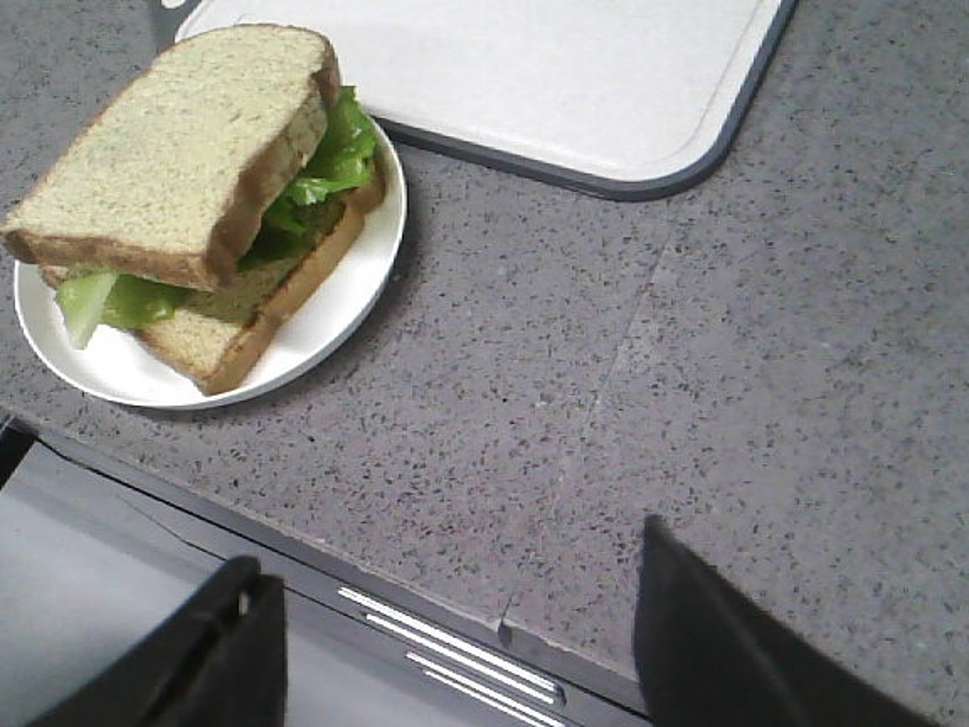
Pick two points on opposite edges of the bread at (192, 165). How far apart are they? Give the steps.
Real size ≈ 13.7 cm
Edges: (105, 264), (311, 32)
Apparent size = sqrt((311 - 105)^2 + (264 - 32)^2) = 310 px
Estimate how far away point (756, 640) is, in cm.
8.5
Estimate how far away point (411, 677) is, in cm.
110.1
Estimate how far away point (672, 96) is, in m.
0.392
